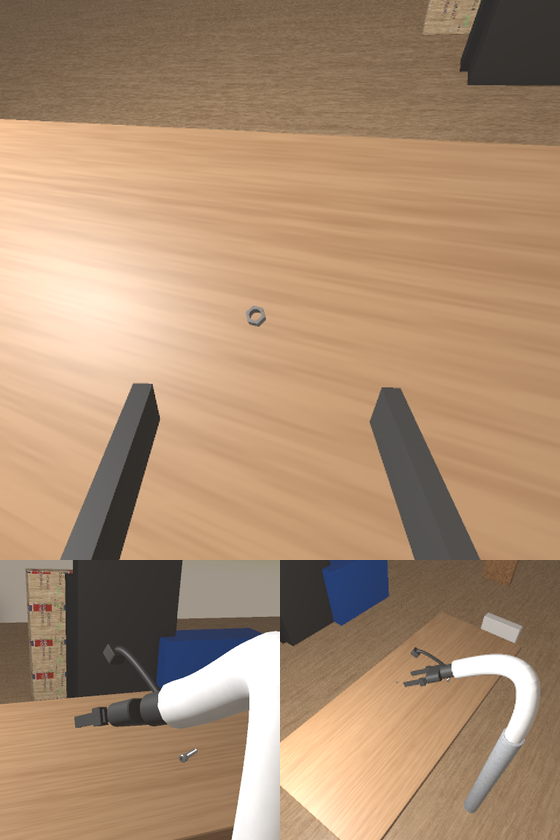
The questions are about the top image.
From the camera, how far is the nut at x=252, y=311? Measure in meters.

Approx. 0.175 m.

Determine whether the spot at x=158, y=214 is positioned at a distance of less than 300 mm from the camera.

Yes.

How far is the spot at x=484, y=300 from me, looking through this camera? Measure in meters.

Approx. 0.166 m.

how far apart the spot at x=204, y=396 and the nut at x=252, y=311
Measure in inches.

Approx. 2.0 in.

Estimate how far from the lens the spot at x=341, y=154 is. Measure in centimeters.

Approx. 22.8 cm.

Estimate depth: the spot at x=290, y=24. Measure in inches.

Approx. 79.4 in.

